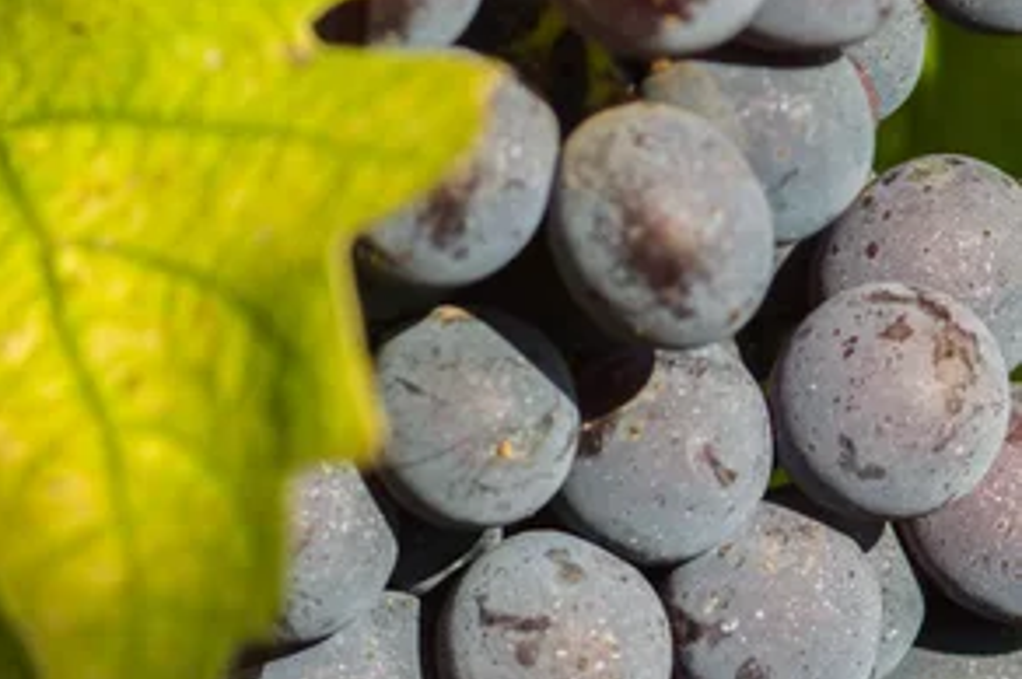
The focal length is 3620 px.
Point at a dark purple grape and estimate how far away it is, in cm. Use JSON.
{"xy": [663, 229], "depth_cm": 20.6}
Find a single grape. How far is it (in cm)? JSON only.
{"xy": [554, 652], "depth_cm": 21.8}
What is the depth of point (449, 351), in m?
0.215
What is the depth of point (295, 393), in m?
0.195
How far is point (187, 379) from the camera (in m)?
0.203
